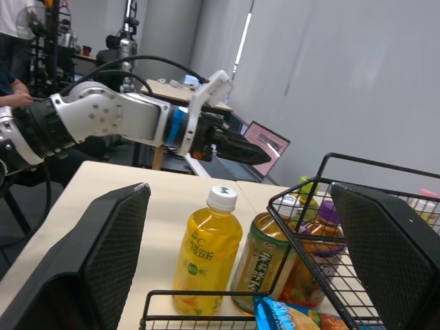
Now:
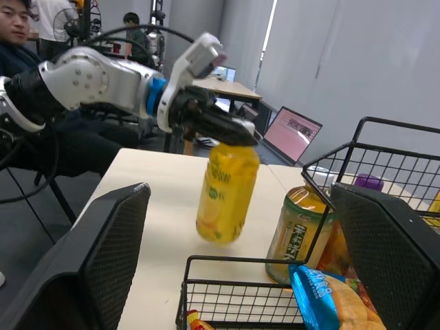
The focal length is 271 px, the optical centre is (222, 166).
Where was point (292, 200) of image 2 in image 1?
[258, 227]
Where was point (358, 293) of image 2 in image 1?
[320, 327]
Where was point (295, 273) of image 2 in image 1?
[259, 305]
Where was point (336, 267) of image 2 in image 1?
[300, 293]
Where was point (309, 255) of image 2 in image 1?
[274, 284]
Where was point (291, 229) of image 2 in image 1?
[256, 257]
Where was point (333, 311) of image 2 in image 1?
out of view
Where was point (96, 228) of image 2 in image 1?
on the gripper
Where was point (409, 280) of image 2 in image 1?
on the gripper
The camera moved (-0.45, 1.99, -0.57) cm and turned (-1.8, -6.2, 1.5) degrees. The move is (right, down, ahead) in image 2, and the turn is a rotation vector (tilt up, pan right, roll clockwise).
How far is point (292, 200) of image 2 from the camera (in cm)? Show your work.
Same point in image 1: (258, 227)
Lens distortion: small
With the camera's turn undone = (258, 227) rotated by (1.8, 6.2, -1.5) degrees = (290, 218)
Disparity in y = 218 - 200 = 18 px
Pixels from centre = 218 - 166 = 52 px
Depth = (focal length * move down - pixels from centre * move ahead) / disparity = (271 * 1.99 - 52 * (-0.57)) / 18 = (539.29 - (-29.64)) / 18 = 568.93 / 18 = 31.6 cm
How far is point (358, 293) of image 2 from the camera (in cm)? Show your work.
Same point in image 1: (320, 327)
Lens distortion: small
With the camera's turn undone = (320, 327) rotated by (1.8, 6.2, -1.5) degrees = (357, 320)
Disparity in y = 320 - 293 = 27 px
Pixels from centre = 320 - 166 = 154 px
Depth = (focal length * move down - pixels from centre * move ahead) / disparity = (271 * 1.99 - 154 * (-0.57)) / 27 = (539.29 - (-87.78)) / 27 = 627.07 / 27 = 23.2 cm
